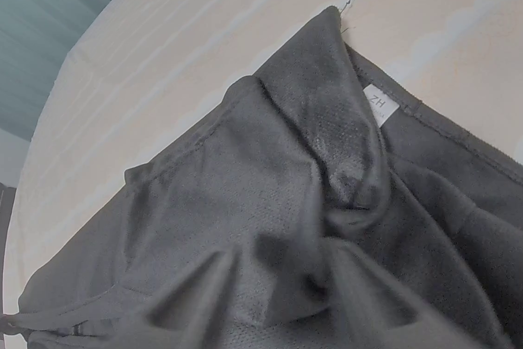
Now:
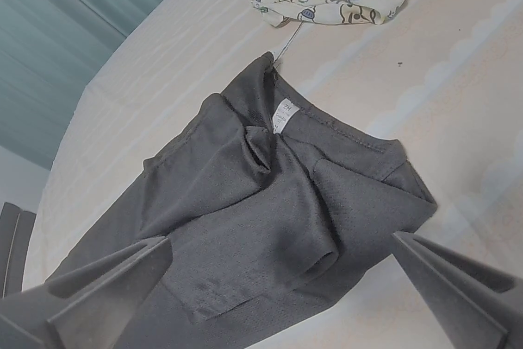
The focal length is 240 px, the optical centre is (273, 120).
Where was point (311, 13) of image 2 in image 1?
out of view
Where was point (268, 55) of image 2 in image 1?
[332, 12]
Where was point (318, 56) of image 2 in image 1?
[410, 21]
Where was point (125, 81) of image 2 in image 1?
[107, 46]
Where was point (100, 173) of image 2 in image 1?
[75, 164]
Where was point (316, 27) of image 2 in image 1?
out of view
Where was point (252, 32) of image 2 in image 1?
out of view
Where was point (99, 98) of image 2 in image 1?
[80, 67]
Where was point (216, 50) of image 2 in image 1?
[228, 5]
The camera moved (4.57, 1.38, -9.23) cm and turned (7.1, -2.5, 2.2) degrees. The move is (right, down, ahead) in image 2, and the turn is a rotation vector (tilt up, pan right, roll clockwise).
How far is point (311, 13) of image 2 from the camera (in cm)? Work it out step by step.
In image 1: out of view, so can't triangulate
Estimated depth ≈ 24.7 cm
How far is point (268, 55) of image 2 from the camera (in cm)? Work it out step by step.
In image 1: (332, 12)
Lens distortion: too large to triangulate
Estimated depth ≈ 23.9 cm
